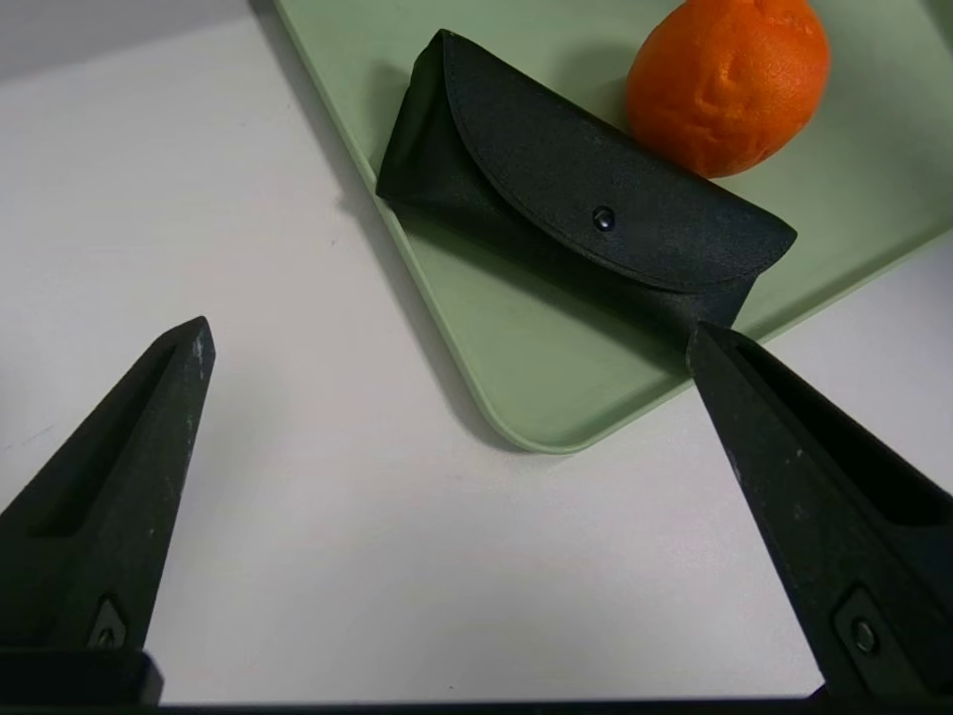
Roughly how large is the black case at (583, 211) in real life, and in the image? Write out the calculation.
Actual size ≈ 15.9 cm
Edge pixels: (401, 106), (742, 302)
Apparent size = sqrt((742 - 401)^2 + (302 - 106)^2) = 393 px
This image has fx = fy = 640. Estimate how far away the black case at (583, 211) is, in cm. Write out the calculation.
Depth = focal length * actual size / apparent size = 640 * 15.9 / 393 = 25.9 cm
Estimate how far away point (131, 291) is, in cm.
23.7
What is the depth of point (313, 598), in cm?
23.0
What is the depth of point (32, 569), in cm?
6.9
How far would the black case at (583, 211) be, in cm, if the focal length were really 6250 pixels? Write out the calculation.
Depth = focal length * actual size / apparent size = 6250 * 15.9 / 393 = 252.9 cm
